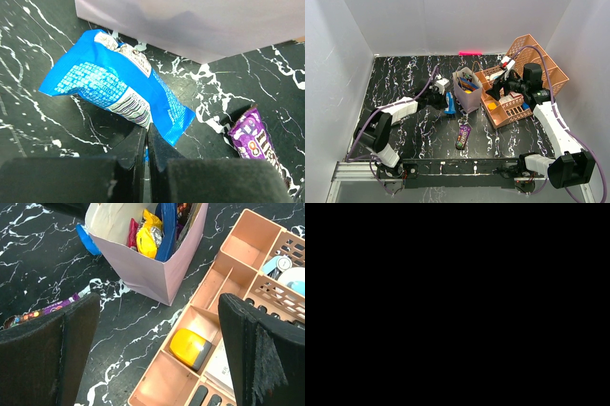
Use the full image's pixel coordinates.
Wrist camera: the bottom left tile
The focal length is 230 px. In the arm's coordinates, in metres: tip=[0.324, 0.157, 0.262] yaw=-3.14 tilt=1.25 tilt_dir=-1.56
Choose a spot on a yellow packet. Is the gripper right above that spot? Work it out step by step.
Yellow packet: at (148, 237)
Where the gripper would land: (167, 334)
Offset right in the picture ~ -0.020 m
Offset up in the picture ~ 0.104 m
Picture right, in the arm's axes = (cos(yaw), sin(yaw)) = (cos(-3.14), sin(-3.14)) = (-1.000, -0.002)
Picture up, in the arm's axes = (-sin(yaw), cos(yaw)) = (0.002, -1.000)
Move = offset right * picture right + offset up * picture up = -0.020 * (-1.000, -0.002) + 0.104 * (0.002, -1.000) = (0.020, -0.104) m
Target = tip + move = (0.324, 0.157) + (0.020, -0.104) = (0.344, 0.053) m
Length of the move = sqrt(0.020**2 + (-0.104)**2) = 0.106 m
Lined up (within 0.02 m)? 0.106 >= 0.02, so no
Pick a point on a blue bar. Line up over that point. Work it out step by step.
Blue bar: at (168, 205)
Where the gripper would land: (167, 334)
Offset right in the picture ~ 0.005 m
Offset up in the picture ~ 0.121 m
Picture right, in the arm's axes = (cos(yaw), sin(yaw)) = (cos(-3.14), sin(-3.14)) = (-1.000, -0.002)
Picture up, in the arm's axes = (-sin(yaw), cos(yaw)) = (0.002, -1.000)
Move = offset right * picture right + offset up * picture up = 0.005 * (-1.000, -0.002) + 0.121 * (0.002, -1.000) = (-0.005, -0.121) m
Target = tip + move = (0.324, 0.157) + (-0.005, -0.121) = (0.319, 0.036) m
Length of the move = sqrt((-0.005)**2 + (-0.121)**2) = 0.121 m
Lined up before moving (within 0.02 m)? 0.121 >= 0.02, so no
